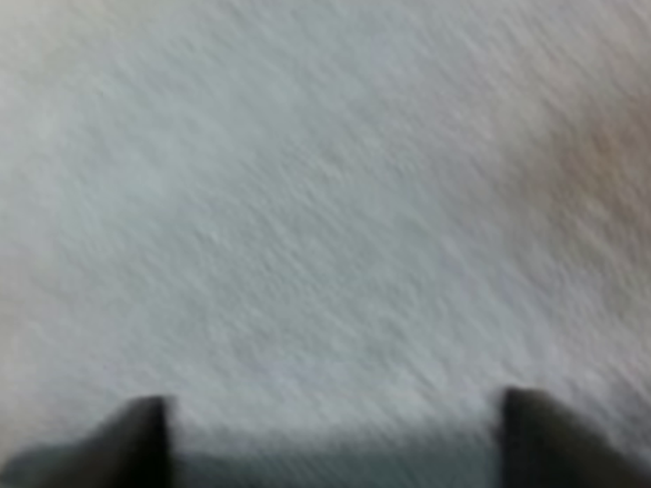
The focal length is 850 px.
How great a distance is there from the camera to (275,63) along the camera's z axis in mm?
263

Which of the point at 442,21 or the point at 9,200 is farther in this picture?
the point at 9,200

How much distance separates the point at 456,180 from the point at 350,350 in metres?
0.06

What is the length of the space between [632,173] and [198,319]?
5.85 inches

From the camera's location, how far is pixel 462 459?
22.9 centimetres

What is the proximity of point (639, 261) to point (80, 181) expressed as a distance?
20.7 centimetres

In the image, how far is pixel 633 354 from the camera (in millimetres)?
202

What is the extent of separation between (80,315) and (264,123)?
0.380 feet

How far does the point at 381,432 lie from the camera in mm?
244

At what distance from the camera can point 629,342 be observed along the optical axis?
0.20 metres

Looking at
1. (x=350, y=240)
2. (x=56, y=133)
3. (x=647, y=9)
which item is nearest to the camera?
(x=647, y=9)

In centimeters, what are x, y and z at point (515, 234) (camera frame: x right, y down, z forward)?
(4.8, -0.2, 21.8)

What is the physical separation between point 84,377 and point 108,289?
0.04 metres

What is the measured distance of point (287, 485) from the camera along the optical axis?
265 millimetres

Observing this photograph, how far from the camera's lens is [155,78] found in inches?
11.60

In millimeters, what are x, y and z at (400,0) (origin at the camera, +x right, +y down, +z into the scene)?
(20, -66, 236)

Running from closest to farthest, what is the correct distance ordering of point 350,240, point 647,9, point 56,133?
point 647,9, point 350,240, point 56,133

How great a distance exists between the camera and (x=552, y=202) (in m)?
0.21

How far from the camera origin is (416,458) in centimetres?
23.8

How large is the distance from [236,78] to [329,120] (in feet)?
0.13

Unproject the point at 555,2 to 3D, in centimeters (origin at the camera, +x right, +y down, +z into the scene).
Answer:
(5.5, -5.8, 21.0)

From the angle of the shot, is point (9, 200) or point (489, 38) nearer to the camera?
point (489, 38)
